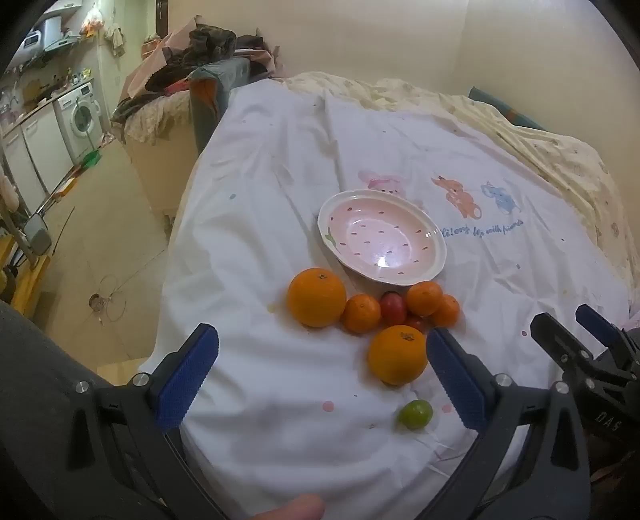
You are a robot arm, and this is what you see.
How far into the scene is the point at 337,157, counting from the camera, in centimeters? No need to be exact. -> 46 centimeters.
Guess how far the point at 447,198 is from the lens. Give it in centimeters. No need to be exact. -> 44 centimeters.
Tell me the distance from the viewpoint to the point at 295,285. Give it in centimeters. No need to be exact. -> 25 centimeters.
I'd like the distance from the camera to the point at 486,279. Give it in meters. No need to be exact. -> 0.33 meters.
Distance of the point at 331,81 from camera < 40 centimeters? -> No.
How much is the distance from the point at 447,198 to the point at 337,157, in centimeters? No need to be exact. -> 24 centimeters.
